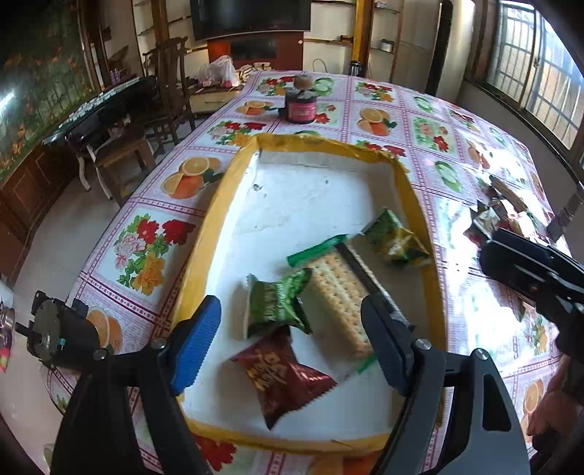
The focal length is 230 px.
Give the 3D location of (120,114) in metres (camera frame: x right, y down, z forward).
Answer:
(-1.201, -0.899, 1.058)

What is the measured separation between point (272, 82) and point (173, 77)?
44.23 inches

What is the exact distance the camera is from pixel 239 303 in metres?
0.177

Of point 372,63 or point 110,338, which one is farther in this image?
point 372,63

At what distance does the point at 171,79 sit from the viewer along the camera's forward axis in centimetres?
101.0

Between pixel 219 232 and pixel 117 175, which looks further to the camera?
pixel 117 175

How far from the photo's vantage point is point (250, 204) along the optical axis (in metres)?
0.241

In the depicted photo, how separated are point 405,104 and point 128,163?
73.90 inches

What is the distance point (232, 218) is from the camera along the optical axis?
21.9cm

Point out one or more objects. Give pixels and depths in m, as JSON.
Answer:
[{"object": "pink label", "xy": [301, 106], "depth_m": 0.339}, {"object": "green snack packet", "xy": [276, 305], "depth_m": 0.145}, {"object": "dark red packet", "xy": [281, 376], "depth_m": 0.116}, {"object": "green-yellow packet", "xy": [394, 239], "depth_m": 0.176}, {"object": "wooden chair", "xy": [168, 84], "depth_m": 1.010}, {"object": "yellow-rimmed white tray", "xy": [234, 183], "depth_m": 0.215}]

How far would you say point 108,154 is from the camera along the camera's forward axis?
36.51 inches

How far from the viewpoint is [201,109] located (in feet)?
6.235

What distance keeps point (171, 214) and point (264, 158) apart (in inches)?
5.31

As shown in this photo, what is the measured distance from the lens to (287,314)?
143mm

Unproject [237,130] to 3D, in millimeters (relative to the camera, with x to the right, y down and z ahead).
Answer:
(-89, -188, 343)

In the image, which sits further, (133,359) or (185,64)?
(185,64)

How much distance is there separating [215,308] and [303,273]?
0.258ft

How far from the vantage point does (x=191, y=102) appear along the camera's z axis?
1.833 metres
